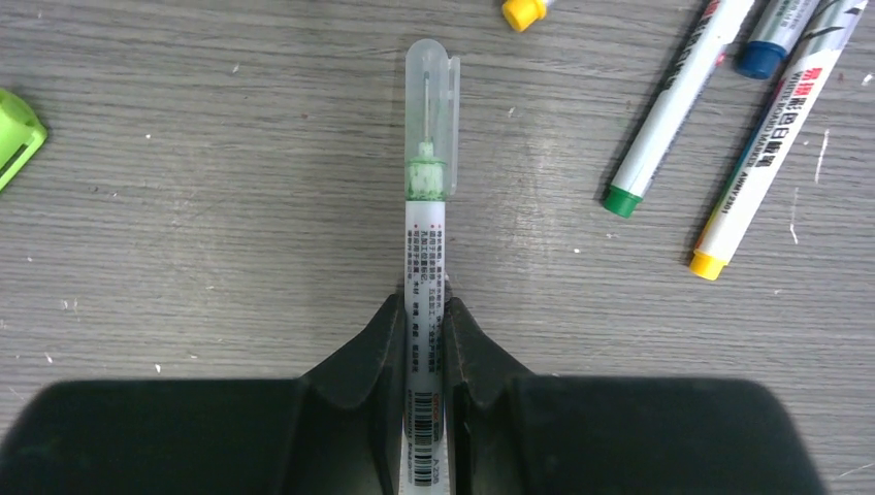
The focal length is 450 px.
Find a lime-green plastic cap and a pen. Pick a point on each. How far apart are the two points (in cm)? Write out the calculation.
Lime-green plastic cap: pixel (621, 201), depth ≈ 13.6 cm
Pen: pixel (831, 26), depth ≈ 12.3 cm
Difference in the image plane ≈ 7.1 cm
Depth difference = 13.6 - 12.3 = 1.3 cm
Straight-line distance = sqrt(difference in the image plane^2 + depth difference^2) = sqrt(7.1^2 + 1.3^2) = 7.2 cm
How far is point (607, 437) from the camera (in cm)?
3.1
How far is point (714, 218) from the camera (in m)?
0.143
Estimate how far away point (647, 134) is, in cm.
13.1
